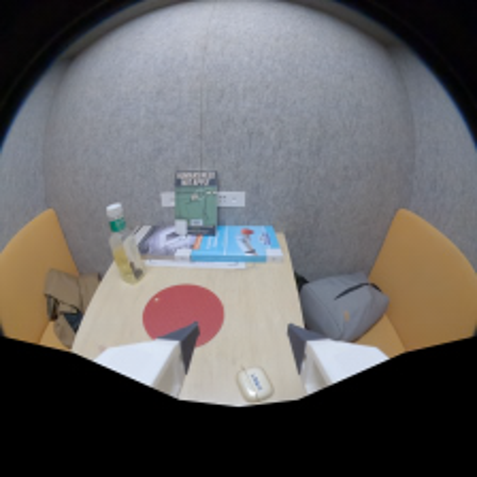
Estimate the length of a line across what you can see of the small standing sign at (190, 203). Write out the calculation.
Actual size ≈ 13.4 cm
Endpoints: (175, 203), (216, 203)
Size in the image = 216 - 175 = 41 px
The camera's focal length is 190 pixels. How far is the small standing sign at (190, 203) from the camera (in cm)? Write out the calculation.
Depth = focal length · actual size / size in the image = 190 · 13.4 / 41 = 62.1 cm
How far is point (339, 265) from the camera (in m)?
0.765
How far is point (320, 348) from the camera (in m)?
0.081
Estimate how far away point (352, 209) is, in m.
0.635
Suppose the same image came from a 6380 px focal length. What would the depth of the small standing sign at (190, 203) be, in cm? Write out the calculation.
Depth = focal length · actual size / size in the image = 6380 · 13.4 / 41 = 2085.2 cm
